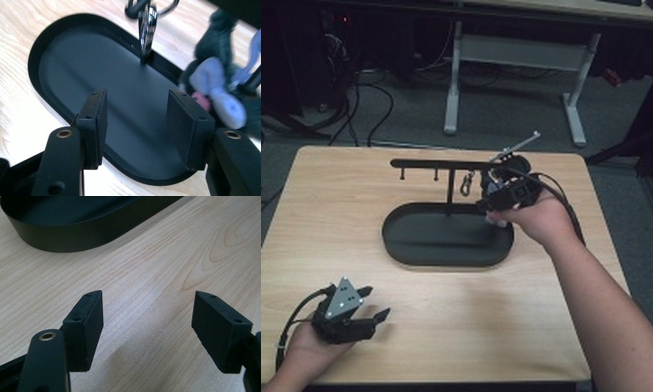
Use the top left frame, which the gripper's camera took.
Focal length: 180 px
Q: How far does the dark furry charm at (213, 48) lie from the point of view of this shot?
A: about 148 millimetres
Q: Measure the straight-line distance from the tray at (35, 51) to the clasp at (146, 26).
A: about 190 millimetres
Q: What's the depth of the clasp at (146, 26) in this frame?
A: about 189 millimetres
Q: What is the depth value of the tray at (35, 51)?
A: about 280 millimetres
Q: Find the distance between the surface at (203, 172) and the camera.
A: about 241 millimetres
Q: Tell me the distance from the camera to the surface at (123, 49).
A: about 291 millimetres
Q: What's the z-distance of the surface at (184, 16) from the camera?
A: about 303 millimetres
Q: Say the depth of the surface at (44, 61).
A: about 297 millimetres
